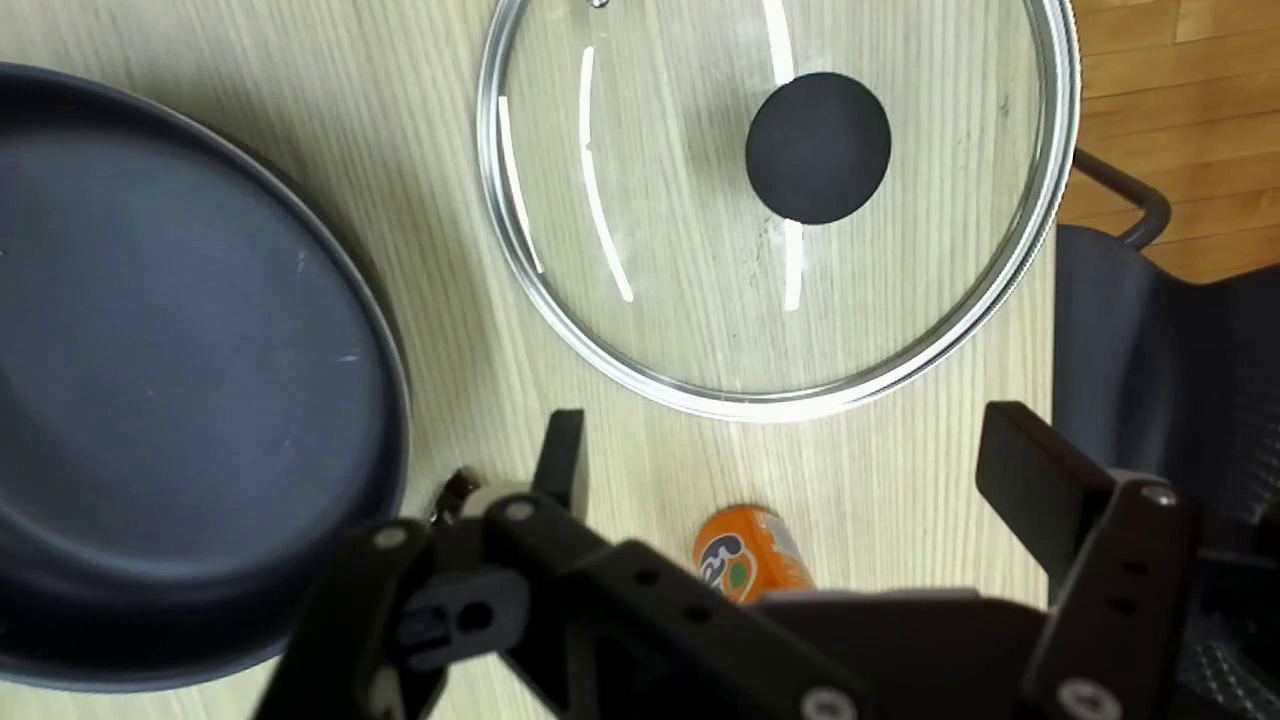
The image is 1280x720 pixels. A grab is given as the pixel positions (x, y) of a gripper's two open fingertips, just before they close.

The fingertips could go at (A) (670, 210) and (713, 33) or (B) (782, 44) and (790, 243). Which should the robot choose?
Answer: B

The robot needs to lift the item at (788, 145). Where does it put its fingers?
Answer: [[777, 236], [821, 49]]

